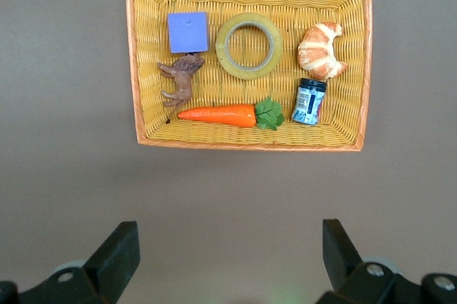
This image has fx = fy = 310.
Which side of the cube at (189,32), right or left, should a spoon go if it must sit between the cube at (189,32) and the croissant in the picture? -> right
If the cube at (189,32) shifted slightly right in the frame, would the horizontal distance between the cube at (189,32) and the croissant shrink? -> yes
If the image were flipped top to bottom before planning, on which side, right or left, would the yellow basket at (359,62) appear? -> right
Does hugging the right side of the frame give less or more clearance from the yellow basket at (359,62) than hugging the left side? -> less
